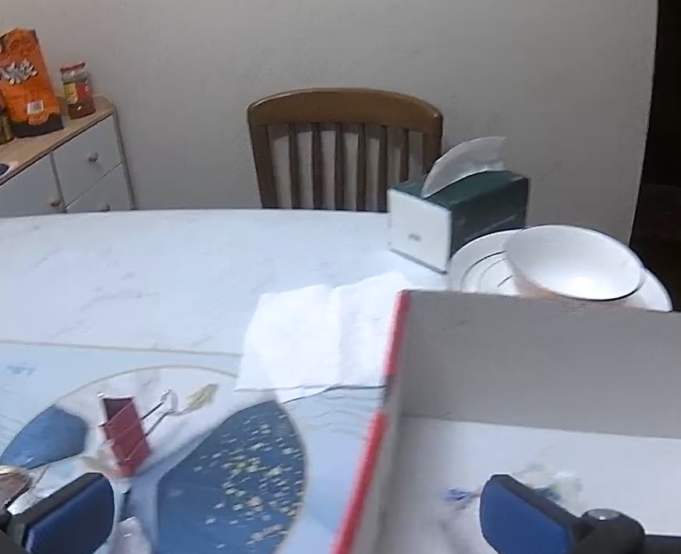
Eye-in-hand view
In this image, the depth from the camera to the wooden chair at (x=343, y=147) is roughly one thousand three hundred forty millimetres.
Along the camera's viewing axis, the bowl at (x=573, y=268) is four hundred sixty-seven millimetres out.
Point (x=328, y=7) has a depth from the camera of one thousand one hundred ninety-seven millimetres.
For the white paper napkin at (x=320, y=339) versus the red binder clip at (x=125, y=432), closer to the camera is the red binder clip.
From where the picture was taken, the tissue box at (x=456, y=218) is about five hundred sixty-nine millimetres away.
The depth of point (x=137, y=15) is one thousand two hundred thirty-eight millimetres.
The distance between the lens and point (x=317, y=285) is five hundred ninety-one millimetres.
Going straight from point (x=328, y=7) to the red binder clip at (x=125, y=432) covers one thousand ninety-eight millimetres.
